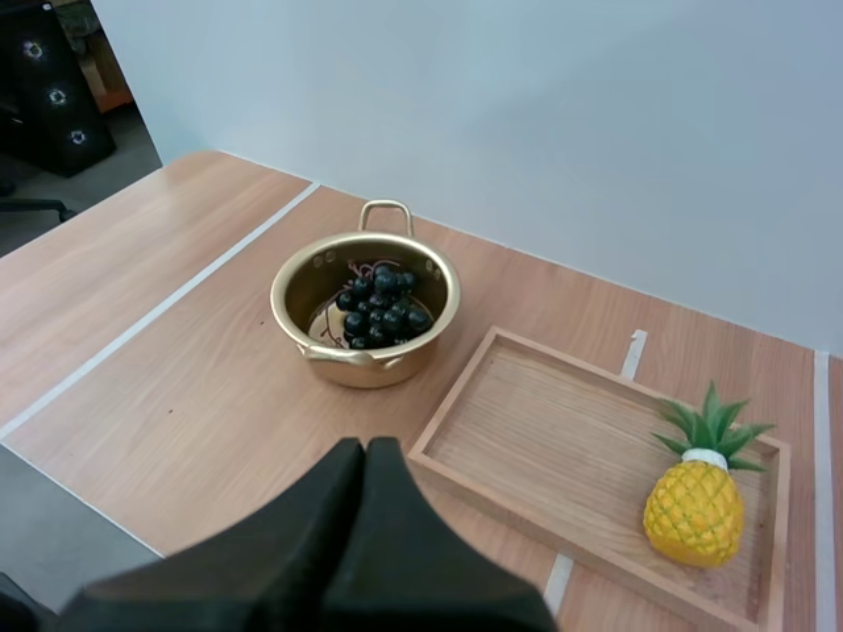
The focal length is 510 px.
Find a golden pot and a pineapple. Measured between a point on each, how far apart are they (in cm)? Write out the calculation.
Golden pot: pixel (306, 283), depth ≈ 48.8 cm
Pineapple: pixel (694, 506), depth ≈ 32.1 cm
Gap in the image plane ≈ 32.4 cm
Depth gap = 48.8 − 32.1 = 16.7 cm
Total distance = √(gap in the image plane² + depth gap²) = √(32.4² + 16.7²) = 36.5 cm
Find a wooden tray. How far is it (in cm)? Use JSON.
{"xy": [540, 437], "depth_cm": 41.9}
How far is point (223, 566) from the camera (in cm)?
5.7
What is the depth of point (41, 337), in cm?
49.8
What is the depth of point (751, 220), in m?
0.450
